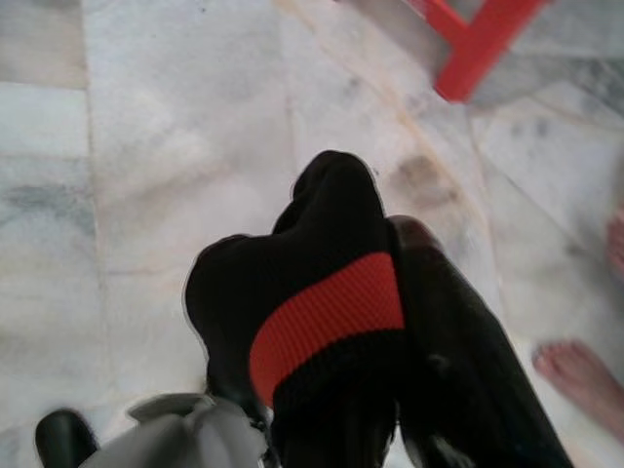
**Question:** what depth is the black-and-red cloth at (322,322) at
(in cm) No need to be exact. Write numbers in words.
**Answer:** six centimetres

**Question:** If you measured straight from the black-and-red cloth at (322,322) to the surface at (113,269) with a ruler, what would you get, in cm? No need to be exact. Write numbers in words.
**Answer:** sixty-two centimetres

**Question:** Is the surface at (110,288) in front of the surface at (588,32), as seen from the camera? Answer yes or no.
**Answer:** yes

**Question:** How far does the surface at (113,269) lie from the point of view of this shot, in cm? No need to be exact. Write numbers in words.
**Answer:** fifty-nine centimetres

**Question:** What distance is the surface at (495,126) from the camera at, in cm? No need to be exact. Write numbers in words.
**Answer:** sixty-nine centimetres

